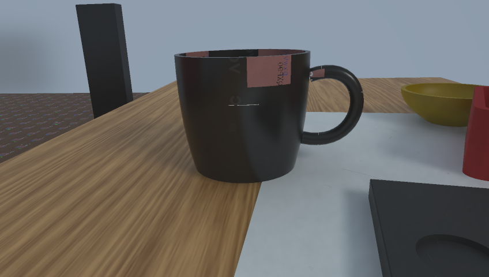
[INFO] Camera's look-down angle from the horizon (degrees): 18
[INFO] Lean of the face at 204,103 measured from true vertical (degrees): 3
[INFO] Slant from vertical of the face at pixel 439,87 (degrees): 14
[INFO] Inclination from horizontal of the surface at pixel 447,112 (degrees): 53
